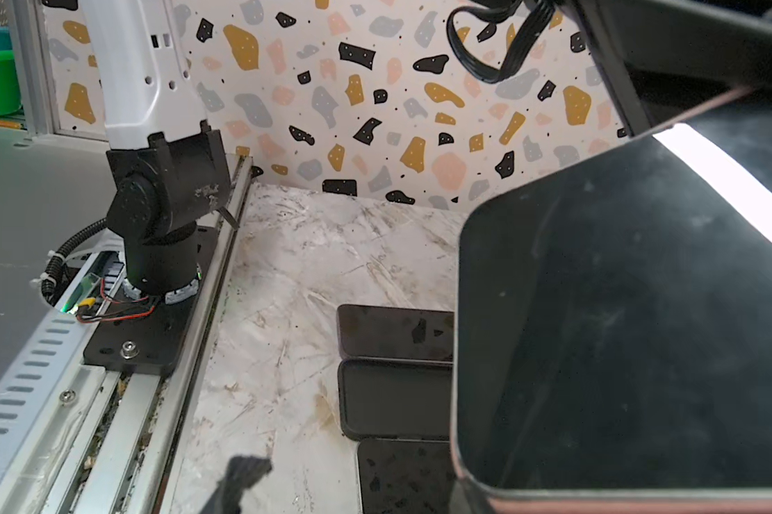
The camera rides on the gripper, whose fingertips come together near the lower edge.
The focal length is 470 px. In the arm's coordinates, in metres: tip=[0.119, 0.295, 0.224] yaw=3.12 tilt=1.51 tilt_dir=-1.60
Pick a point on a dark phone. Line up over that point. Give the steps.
Dark phone: pixel (383, 333)
Spot straight below the gripper: below the picture
Gap right in the picture ~ 0.077 m
Gap up in the picture ~ 0.287 m
Picture right, in the arm's axes = (cos(yaw), sin(yaw)) = (cos(3.12), sin(3.12)) = (-1.000, 0.022)
Picture up, in the arm's axes = (-sin(yaw), cos(yaw)) = (-0.022, -1.000)
Move = gap right * picture right + gap up * picture up = 0.077 * (-1.000, 0.022) + 0.287 * (-0.022, -1.000) = (-0.083, -0.285) m
Goal = tip + move = (0.119, 0.295) + (-0.083, -0.285) = (0.036, 0.010) m
Distance to move = sqrt((-0.083)**2 + (-0.285)**2) = 0.297 m
Lined up already (within 0.02 m)? 0.297 >= 0.02, so no
